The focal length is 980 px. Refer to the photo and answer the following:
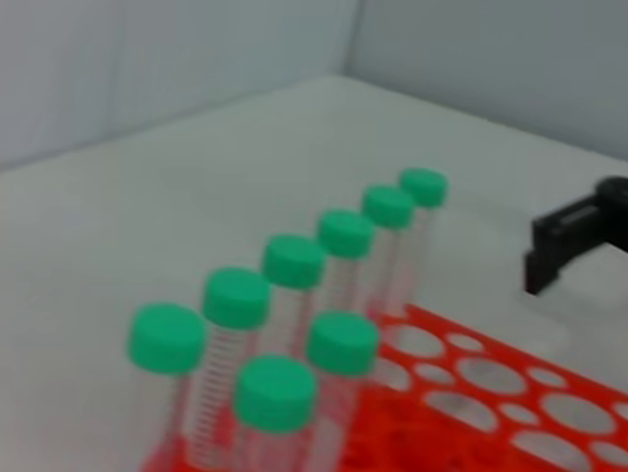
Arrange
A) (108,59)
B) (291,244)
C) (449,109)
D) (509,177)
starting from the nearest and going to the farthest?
(291,244) < (108,59) < (509,177) < (449,109)

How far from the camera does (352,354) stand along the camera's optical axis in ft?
0.905

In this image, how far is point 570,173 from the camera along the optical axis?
2.809 ft

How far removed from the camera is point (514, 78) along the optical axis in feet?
3.096

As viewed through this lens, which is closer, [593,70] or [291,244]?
[291,244]

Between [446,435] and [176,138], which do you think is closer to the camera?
[446,435]

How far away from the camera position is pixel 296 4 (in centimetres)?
87.4

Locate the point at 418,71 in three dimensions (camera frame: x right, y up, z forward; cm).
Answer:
(10.4, 16.3, 98.2)

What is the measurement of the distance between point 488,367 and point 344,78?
57.8 cm

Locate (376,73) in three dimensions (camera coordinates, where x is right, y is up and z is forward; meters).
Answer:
(0.064, 0.165, 1.002)

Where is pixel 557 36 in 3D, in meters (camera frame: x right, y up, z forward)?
(0.222, 0.183, 0.914)

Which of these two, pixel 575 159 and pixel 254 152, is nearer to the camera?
pixel 254 152

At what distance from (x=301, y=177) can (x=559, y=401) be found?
319mm

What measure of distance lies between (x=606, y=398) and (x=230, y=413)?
176mm

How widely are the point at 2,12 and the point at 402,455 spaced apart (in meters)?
0.370

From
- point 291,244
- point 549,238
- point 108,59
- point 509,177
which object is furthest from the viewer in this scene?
point 509,177

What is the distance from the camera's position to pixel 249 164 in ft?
2.377

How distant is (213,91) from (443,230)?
24.6 centimetres

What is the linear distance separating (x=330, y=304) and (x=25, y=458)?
0.448 ft

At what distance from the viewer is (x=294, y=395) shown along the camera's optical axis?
0.244 meters

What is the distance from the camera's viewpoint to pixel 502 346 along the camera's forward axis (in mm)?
428

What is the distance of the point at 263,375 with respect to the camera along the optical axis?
24.9 centimetres

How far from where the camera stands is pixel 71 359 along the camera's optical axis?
1.477 feet
